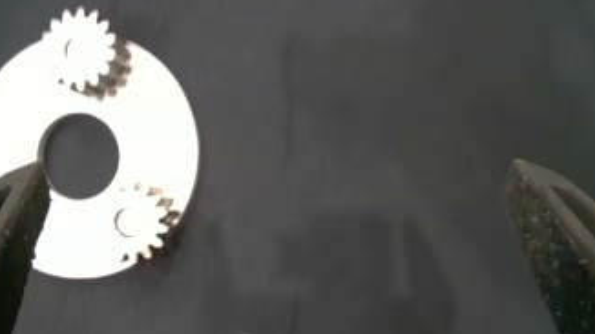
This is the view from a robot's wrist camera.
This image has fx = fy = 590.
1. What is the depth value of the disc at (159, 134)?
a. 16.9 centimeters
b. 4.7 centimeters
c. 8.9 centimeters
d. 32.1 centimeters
d
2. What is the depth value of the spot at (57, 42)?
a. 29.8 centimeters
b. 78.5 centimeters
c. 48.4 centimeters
a
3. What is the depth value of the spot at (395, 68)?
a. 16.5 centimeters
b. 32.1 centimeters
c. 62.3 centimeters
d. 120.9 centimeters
b
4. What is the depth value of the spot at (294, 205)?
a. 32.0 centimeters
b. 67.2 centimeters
a
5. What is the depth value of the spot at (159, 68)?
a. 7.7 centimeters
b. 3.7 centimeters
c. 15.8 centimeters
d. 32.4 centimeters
d
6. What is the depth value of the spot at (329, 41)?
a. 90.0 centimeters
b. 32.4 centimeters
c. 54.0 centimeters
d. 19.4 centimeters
b
